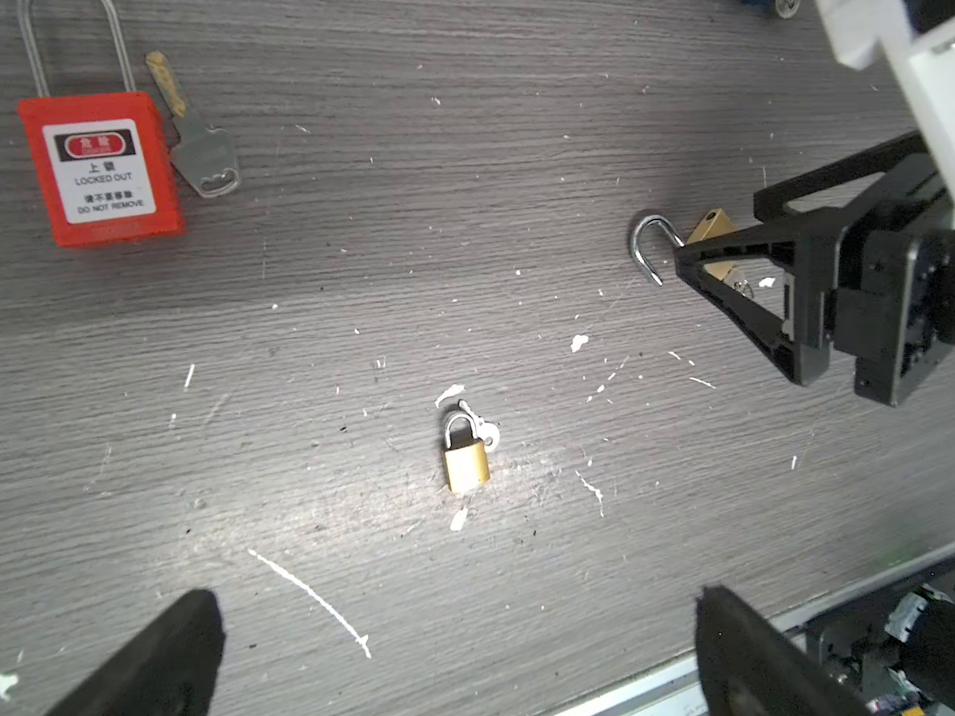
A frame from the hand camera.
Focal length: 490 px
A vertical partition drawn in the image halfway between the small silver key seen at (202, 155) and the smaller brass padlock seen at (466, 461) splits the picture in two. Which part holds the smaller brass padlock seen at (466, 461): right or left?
right
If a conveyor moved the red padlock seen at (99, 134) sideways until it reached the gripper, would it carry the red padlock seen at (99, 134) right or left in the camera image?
right
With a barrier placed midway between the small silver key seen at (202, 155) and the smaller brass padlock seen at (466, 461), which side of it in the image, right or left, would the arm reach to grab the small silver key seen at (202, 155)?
left
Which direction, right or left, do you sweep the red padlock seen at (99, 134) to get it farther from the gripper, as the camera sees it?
left
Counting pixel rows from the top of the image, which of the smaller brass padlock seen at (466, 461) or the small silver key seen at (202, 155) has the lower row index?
the small silver key
